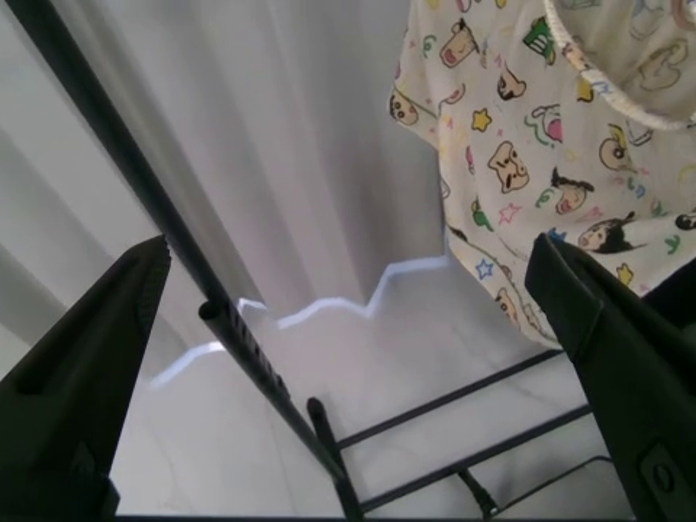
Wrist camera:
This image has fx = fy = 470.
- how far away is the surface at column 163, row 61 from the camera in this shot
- 29.9 inches
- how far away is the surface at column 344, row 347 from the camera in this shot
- 48.5 inches
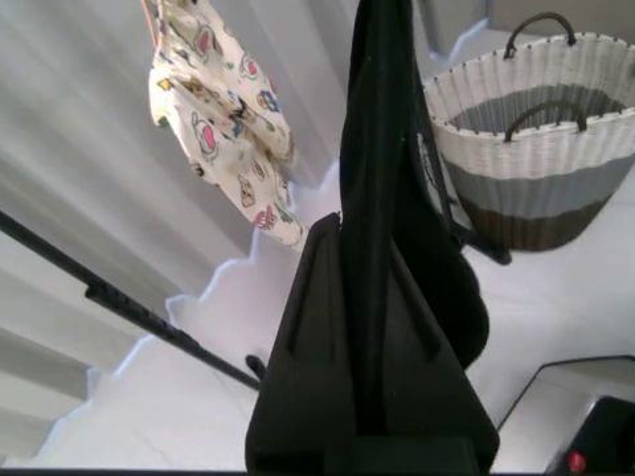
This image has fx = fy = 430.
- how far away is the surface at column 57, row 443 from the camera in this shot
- 52.9 inches
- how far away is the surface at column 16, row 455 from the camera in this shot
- 47.1 inches
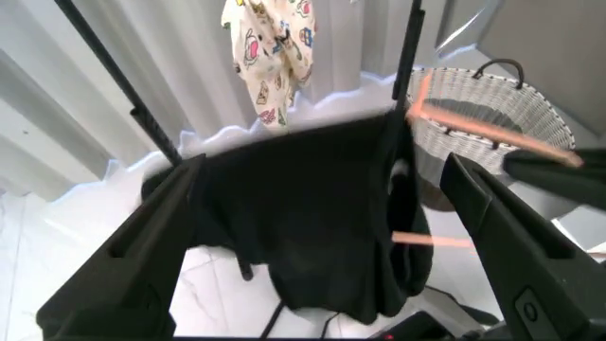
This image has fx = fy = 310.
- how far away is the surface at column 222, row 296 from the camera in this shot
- 44.7 inches
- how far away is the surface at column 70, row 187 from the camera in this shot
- 50.9 inches
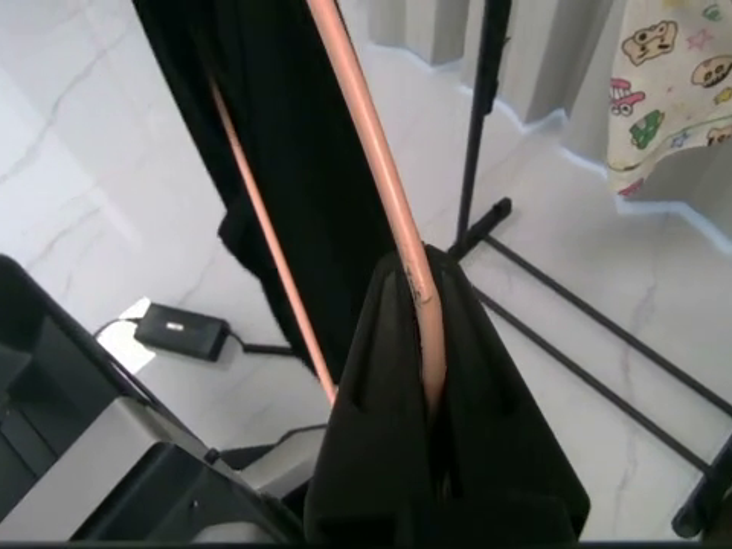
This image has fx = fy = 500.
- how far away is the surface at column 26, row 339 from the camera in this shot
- 15.5 inches
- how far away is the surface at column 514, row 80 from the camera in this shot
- 52.3 inches
